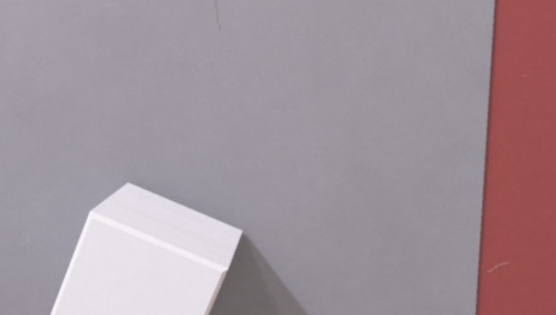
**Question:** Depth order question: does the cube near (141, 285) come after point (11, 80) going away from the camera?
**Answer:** no

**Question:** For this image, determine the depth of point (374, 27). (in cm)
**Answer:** approximately 27.5 cm

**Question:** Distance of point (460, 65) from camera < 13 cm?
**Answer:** no

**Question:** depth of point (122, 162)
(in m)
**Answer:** approximately 0.289 m

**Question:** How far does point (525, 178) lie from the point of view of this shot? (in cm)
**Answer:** approximately 28.3 cm

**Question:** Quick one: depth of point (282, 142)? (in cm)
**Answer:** approximately 28.4 cm

